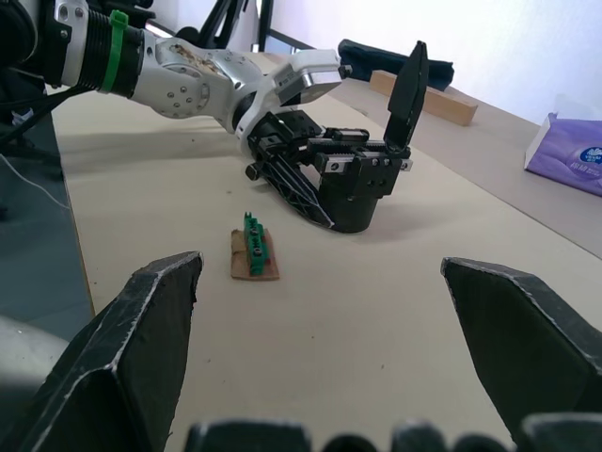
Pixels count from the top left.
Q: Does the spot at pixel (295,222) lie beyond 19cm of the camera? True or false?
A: True
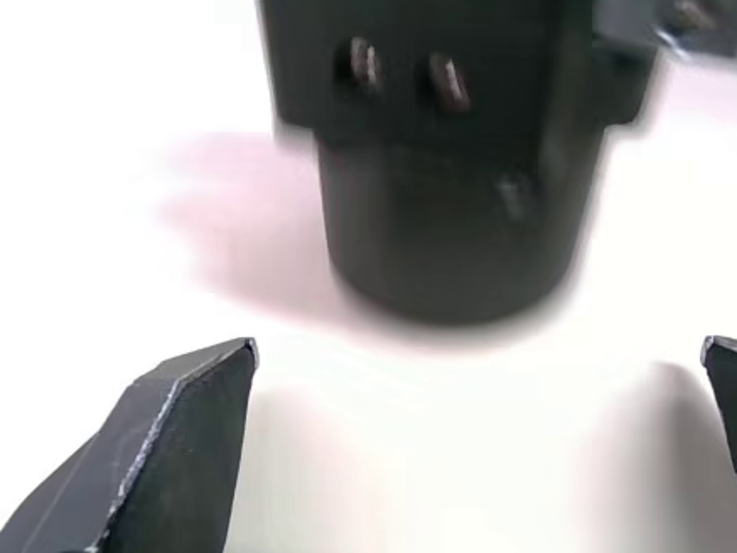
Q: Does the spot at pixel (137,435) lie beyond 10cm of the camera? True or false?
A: False
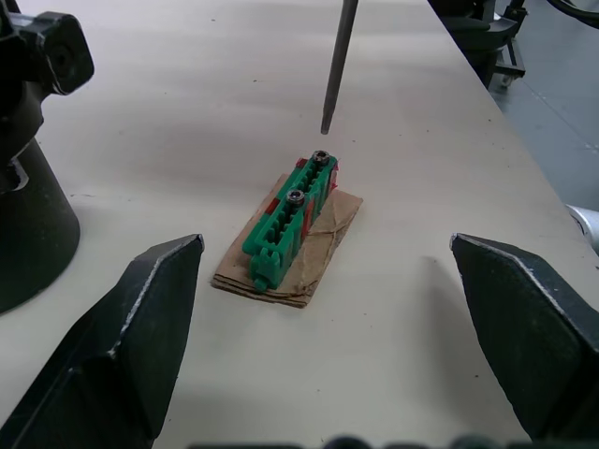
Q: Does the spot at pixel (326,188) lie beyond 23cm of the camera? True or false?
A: False
